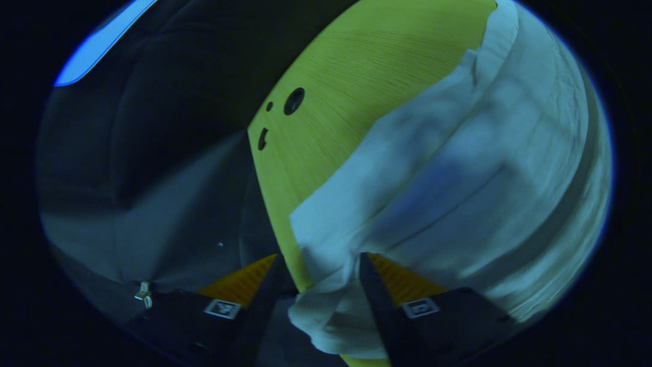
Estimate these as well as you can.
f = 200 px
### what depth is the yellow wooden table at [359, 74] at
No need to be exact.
about 0.20m

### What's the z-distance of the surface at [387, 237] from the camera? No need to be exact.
about 0.13m

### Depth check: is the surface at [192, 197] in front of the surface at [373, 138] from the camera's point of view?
no

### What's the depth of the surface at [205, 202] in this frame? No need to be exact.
about 0.38m

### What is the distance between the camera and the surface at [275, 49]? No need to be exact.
about 0.28m

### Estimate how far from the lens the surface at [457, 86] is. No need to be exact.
about 0.11m

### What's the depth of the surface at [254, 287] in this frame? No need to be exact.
about 0.09m

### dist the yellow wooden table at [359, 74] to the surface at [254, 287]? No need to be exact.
about 0.26m

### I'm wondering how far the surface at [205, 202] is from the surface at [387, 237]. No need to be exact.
about 0.40m

